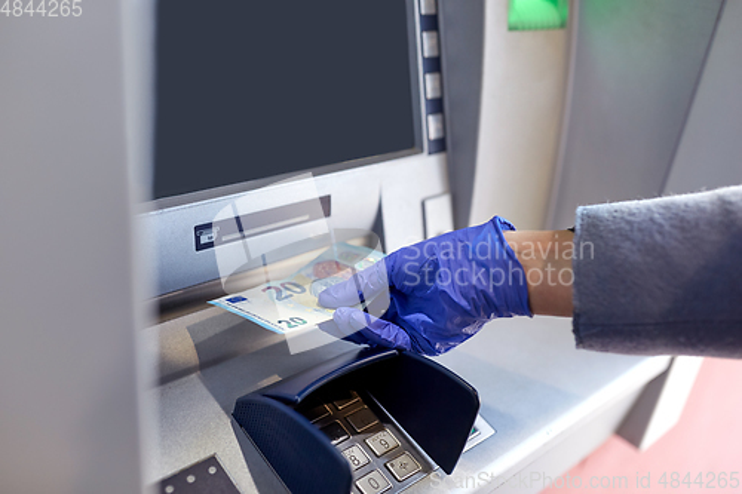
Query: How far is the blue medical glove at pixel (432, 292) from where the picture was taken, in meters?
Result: That's 0.498 meters.
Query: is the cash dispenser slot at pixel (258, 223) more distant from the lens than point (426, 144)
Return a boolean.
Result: False
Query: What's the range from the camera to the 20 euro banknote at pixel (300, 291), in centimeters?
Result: That's 53.1 centimeters.
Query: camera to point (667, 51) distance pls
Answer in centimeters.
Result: About 62.7 centimeters from the camera.
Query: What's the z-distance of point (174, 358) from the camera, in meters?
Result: Looks like 0.494 meters.
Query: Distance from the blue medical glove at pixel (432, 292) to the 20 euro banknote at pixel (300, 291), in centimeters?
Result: I'd say 10.5 centimeters.
